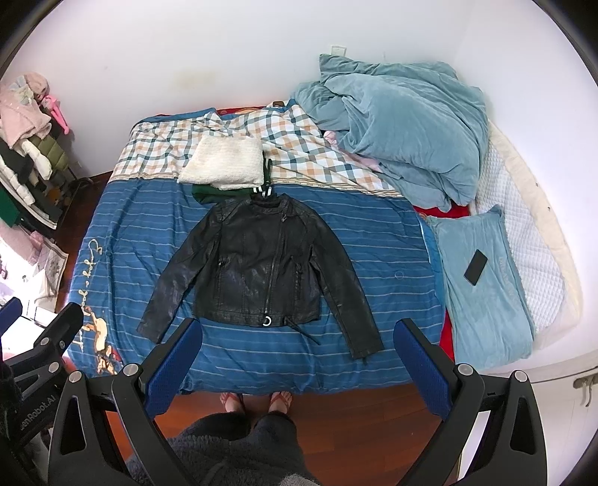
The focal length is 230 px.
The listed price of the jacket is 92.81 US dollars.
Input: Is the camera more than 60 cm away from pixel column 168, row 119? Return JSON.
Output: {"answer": true}
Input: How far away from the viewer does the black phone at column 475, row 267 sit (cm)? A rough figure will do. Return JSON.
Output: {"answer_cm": 74}
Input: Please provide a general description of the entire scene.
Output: The photograph shows a bedroom from above, with a black jacket laid flat on a bed covered in blue striped and plaid fabric. Pale blue bedding and a dark phone-like object are on the right, while assorted clothes are gathered on the left. A person stands at the near edge of the bed on a reddish-brown floor, with parts of a gripper in the foreground.
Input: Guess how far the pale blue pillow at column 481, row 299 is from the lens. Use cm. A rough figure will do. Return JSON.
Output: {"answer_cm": 69}
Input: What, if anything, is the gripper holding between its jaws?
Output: The gripper is not holding anything.
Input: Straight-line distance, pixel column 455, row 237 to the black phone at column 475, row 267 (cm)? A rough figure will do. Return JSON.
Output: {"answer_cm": 16}
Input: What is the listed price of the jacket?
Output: 92.81 US dollars
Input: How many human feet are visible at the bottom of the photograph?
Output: Two feet
